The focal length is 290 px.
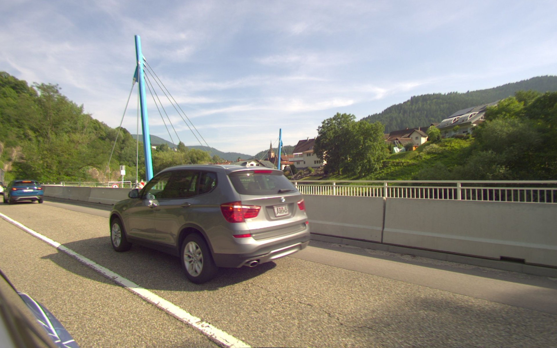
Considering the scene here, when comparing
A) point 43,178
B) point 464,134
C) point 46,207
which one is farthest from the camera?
point 464,134

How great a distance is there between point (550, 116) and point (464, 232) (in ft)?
189

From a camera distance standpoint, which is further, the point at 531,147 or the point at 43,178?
the point at 531,147

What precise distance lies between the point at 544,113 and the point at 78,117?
7455 centimetres

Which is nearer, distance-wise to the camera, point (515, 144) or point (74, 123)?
point (515, 144)

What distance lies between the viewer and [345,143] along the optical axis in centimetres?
7292

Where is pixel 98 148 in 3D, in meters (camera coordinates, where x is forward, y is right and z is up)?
(43.65, -26.48, 3.53)

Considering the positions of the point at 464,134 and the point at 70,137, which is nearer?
the point at 70,137

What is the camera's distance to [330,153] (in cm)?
7773

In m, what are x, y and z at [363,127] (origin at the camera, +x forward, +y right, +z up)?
(73.03, 22.67, 11.27)

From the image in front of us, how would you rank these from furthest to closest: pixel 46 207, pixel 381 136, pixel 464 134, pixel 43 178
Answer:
pixel 464 134, pixel 381 136, pixel 43 178, pixel 46 207

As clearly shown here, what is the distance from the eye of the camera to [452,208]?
506cm

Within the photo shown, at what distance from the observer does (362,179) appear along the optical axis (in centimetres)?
7444

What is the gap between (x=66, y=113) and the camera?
1760 inches

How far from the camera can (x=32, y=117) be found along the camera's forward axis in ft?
120

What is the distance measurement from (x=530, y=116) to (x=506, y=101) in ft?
18.3

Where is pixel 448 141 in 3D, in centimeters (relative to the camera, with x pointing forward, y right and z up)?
(7067, 4253, 753)

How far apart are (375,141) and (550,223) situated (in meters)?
67.3

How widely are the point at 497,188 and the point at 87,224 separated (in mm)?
12791

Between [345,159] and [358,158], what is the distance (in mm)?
3823

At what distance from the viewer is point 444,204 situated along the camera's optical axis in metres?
5.17

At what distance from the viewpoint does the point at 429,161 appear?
66.3m

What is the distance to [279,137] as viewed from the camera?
227ft
